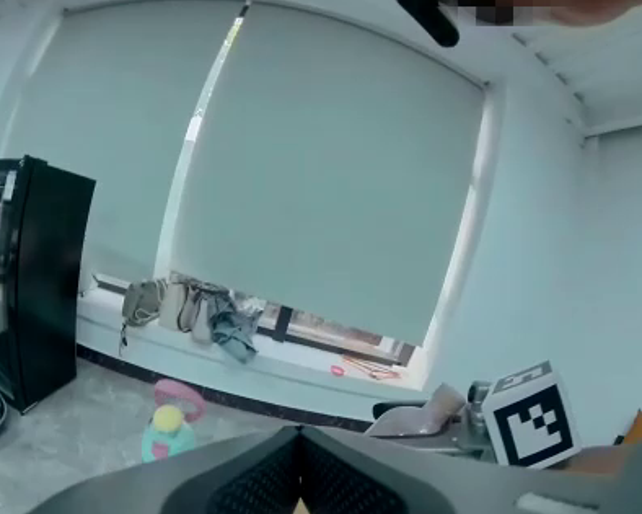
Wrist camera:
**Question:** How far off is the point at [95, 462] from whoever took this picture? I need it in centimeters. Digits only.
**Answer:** 51.2

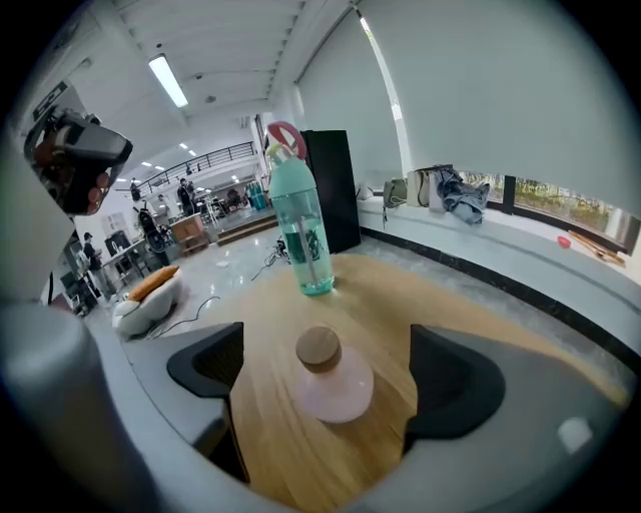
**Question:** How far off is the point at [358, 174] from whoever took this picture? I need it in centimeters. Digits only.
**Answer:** 172.7

